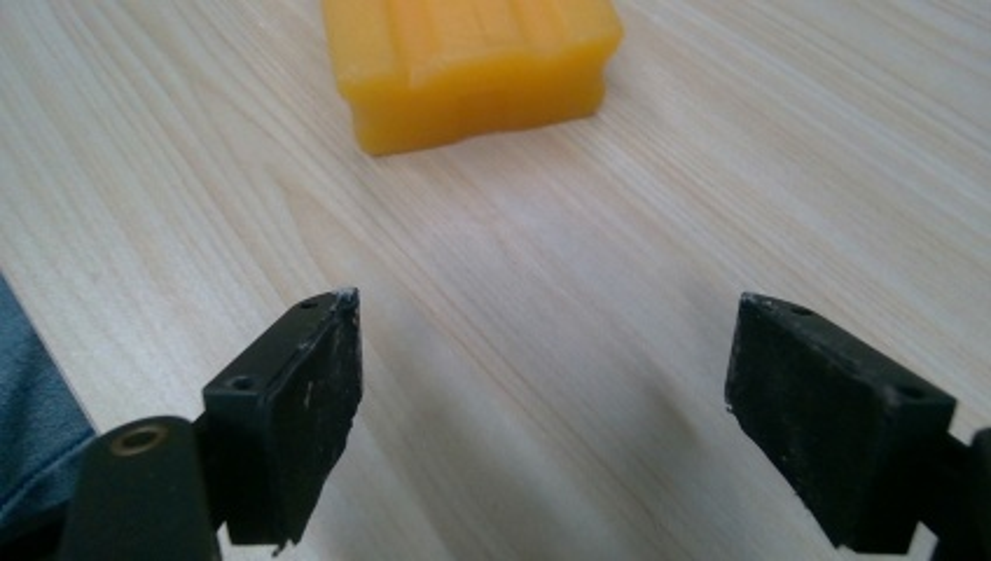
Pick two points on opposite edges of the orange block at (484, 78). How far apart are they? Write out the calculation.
Physical size ≈ 6.7 cm
Edge pixels: (335, 78), (604, 78)
Size in pixels = 604 - 335 = 269 px
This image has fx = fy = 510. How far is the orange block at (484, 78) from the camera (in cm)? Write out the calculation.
Depth = focal length * physical size / size in pixels = 510 * 6.7 / 269 = 12.7 cm
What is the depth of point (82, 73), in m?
0.157
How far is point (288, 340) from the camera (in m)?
0.074
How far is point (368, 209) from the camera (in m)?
0.137
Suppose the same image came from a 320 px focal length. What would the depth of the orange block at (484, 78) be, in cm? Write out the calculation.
Depth = focal length * physical size / size in pixels = 320 * 6.7 / 269 = 8.0 cm
